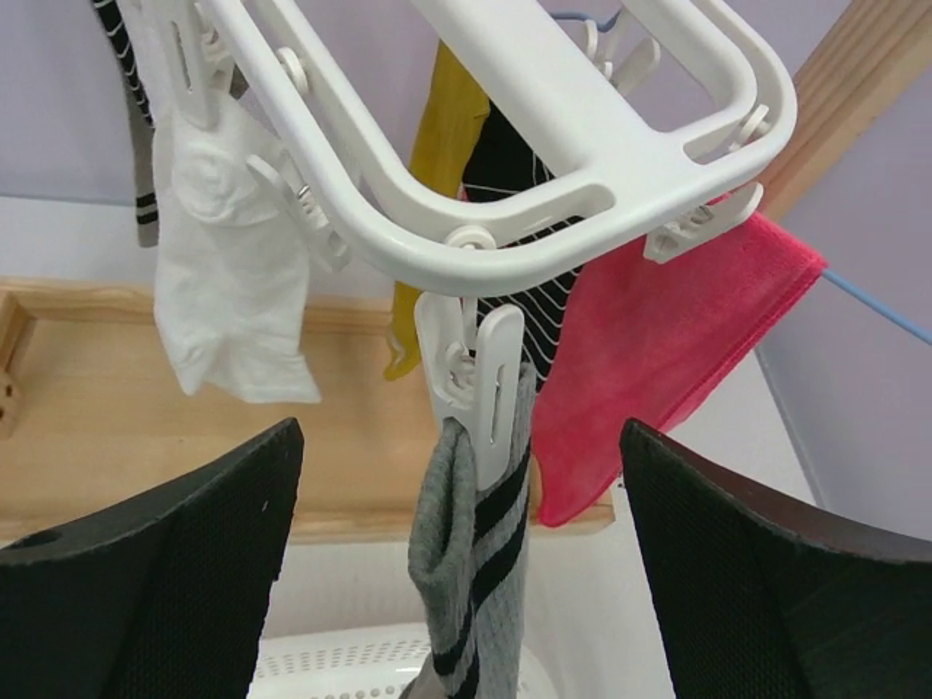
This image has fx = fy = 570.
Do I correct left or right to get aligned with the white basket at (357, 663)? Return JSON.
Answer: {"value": "left"}
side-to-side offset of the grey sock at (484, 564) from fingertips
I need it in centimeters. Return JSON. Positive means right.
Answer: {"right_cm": 0.7}
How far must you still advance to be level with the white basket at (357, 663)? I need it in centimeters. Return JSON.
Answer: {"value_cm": 2.2}
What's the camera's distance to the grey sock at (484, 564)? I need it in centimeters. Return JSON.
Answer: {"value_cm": 15.2}
